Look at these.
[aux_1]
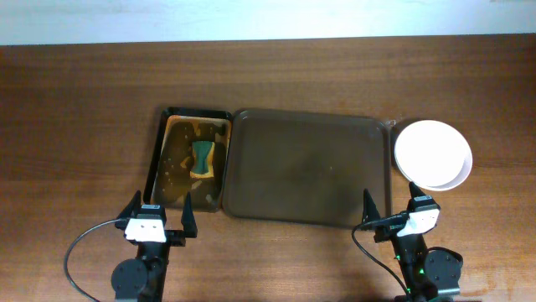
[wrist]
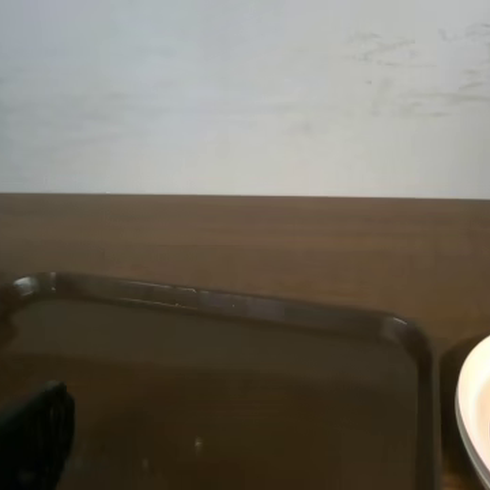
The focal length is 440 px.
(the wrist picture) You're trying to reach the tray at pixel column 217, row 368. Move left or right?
left

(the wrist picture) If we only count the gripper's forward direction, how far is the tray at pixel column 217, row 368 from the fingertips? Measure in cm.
approx. 20.4 cm

